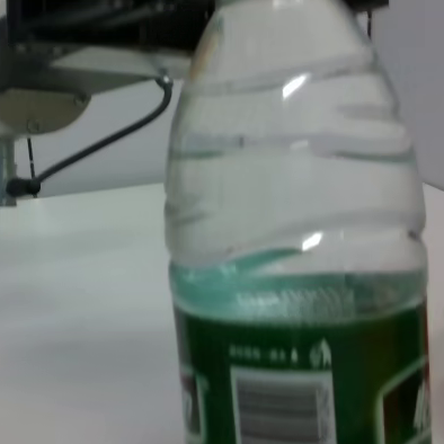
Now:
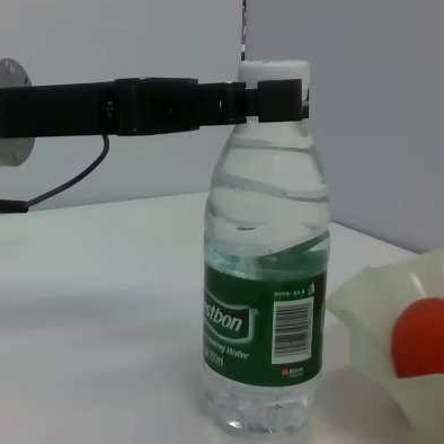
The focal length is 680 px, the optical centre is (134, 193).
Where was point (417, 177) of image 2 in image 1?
out of view
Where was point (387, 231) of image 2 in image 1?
out of view
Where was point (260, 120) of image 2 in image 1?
moved
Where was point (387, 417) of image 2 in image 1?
out of view
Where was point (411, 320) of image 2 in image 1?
out of view
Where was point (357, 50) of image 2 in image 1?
out of view
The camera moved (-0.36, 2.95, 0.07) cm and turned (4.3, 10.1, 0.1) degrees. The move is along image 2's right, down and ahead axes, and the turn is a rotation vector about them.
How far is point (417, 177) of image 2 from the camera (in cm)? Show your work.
In image 1: out of view, so can't triangulate
Estimated depth ≈ 60.6 cm
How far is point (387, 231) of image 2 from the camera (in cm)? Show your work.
In image 1: out of view, so can't triangulate
Estimated depth ≈ 64.9 cm
